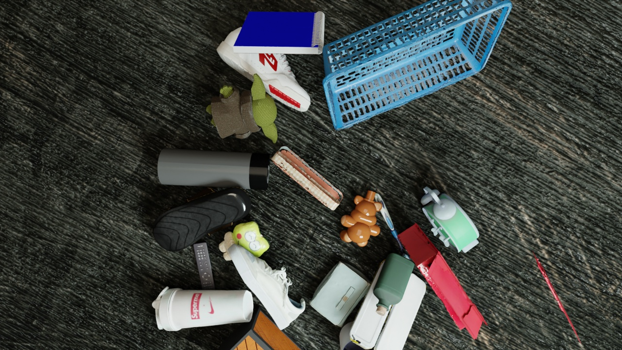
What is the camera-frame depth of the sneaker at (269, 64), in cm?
99.0
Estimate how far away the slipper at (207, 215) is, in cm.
101.7
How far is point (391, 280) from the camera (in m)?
0.94
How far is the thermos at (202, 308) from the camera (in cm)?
101.5
